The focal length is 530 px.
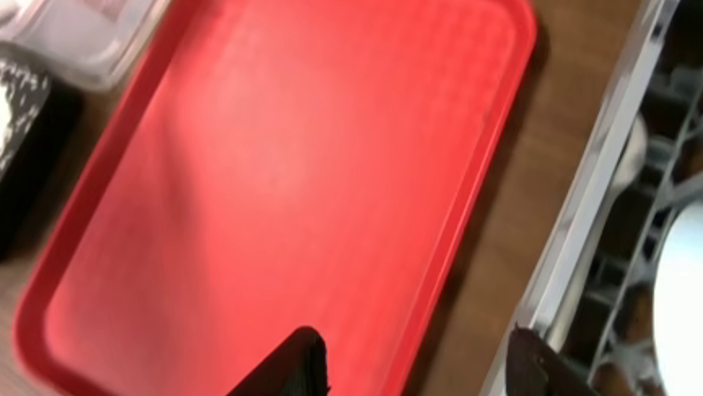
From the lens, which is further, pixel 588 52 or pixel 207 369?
pixel 207 369

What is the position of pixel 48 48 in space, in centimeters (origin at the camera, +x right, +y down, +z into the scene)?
(-22.8, -11.4, 41.8)

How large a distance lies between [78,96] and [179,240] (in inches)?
6.32

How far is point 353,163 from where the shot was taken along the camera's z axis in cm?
40.1

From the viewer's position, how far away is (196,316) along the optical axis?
16.31 inches

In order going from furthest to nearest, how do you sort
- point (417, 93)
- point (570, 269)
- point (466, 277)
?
point (417, 93) → point (466, 277) → point (570, 269)

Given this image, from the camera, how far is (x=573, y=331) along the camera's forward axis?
0.33 metres

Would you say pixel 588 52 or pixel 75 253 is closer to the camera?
pixel 588 52

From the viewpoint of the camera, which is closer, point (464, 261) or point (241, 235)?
point (464, 261)

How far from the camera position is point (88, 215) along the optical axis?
17.89 inches

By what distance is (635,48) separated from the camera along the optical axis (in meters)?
0.29

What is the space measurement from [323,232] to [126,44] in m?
0.24

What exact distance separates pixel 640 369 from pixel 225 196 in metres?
0.31

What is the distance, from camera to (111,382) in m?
0.42

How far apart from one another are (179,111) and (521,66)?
0.912 feet

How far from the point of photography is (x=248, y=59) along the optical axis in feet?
1.45

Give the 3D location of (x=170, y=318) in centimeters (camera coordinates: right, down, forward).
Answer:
(-13.4, 8.9, 42.0)

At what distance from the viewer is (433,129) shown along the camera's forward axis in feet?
1.27

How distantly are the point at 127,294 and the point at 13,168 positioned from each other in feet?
0.44

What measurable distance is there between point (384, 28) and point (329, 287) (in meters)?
0.20

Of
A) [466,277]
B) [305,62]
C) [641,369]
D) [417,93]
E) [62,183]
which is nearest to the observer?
[641,369]

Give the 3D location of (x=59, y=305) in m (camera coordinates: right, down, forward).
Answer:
(-0.228, 0.083, 0.449)

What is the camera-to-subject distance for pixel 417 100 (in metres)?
0.40
